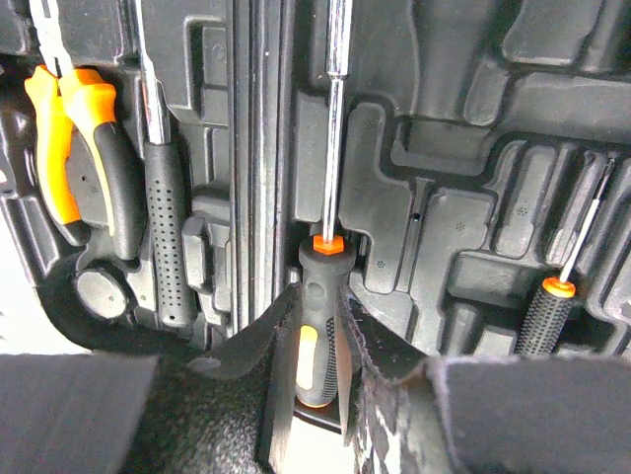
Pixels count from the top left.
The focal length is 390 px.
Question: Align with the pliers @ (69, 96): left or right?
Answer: Left.

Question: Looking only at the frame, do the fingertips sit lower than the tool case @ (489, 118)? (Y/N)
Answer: Y.

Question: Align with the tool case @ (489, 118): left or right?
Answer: Right.

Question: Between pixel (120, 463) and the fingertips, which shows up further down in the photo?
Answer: Pixel (120, 463).

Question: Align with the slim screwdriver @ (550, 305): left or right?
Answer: Right.

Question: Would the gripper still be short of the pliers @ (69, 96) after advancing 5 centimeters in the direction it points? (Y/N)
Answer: Y.

